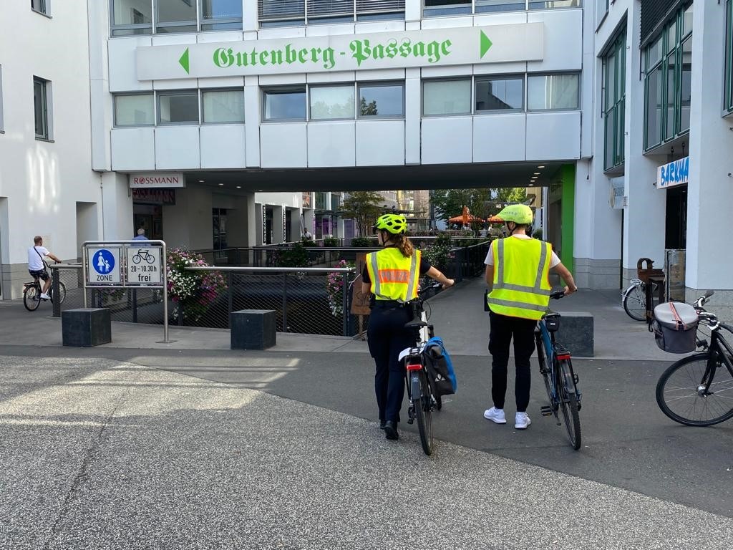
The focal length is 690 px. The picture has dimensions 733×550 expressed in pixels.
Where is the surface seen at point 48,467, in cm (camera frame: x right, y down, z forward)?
(-225, 136, 488)

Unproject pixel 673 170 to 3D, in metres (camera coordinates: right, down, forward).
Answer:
(5.29, -1.79, 11.86)

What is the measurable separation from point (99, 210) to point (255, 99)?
6.04 m

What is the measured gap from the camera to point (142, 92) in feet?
68.4

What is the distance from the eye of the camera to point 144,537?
3.73m

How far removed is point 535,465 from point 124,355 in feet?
21.3

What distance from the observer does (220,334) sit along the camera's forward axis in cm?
1140

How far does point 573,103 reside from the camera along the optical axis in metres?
18.6

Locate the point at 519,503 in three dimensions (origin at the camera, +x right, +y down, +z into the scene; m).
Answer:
(0.92, 1.38, 4.17)

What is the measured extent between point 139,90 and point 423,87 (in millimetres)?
8570

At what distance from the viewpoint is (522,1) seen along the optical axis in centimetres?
1850

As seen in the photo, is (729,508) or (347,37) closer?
(729,508)

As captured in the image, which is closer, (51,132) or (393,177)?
(51,132)

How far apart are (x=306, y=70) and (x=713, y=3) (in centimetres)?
1189

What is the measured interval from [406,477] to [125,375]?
466cm

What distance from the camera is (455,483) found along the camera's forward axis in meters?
4.53

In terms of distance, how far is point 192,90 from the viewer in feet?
67.5

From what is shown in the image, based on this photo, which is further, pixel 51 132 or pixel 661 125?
pixel 51 132

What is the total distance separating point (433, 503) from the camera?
4.18 metres

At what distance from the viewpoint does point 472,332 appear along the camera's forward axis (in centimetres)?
1120

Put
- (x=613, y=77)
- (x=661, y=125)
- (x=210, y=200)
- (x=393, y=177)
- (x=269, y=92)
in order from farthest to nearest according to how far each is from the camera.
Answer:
(x=210, y=200) > (x=393, y=177) > (x=269, y=92) > (x=613, y=77) > (x=661, y=125)

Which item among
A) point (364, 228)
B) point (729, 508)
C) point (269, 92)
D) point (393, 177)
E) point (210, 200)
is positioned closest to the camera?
point (729, 508)

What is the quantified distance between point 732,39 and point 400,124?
10624 millimetres
